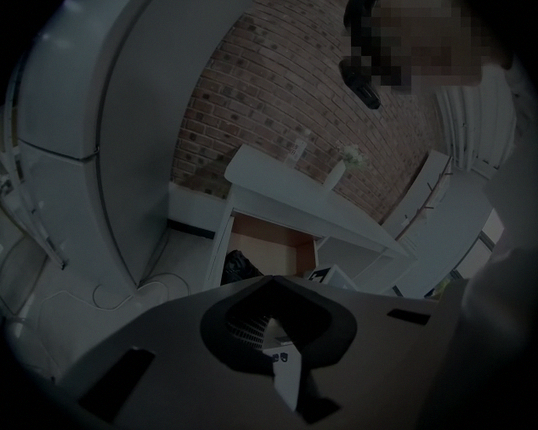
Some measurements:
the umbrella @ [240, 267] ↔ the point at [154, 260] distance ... 0.690 meters
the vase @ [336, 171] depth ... 0.681 meters
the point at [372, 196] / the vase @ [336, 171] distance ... 0.705 meters
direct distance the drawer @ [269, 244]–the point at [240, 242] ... 0.106 meters
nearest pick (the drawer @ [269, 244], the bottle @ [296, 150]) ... The drawer
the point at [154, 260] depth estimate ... 0.579 meters
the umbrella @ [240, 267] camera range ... 0.271 meters
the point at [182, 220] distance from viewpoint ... 0.795 meters
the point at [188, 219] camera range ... 0.798 meters
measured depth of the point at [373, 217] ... 1.238 meters
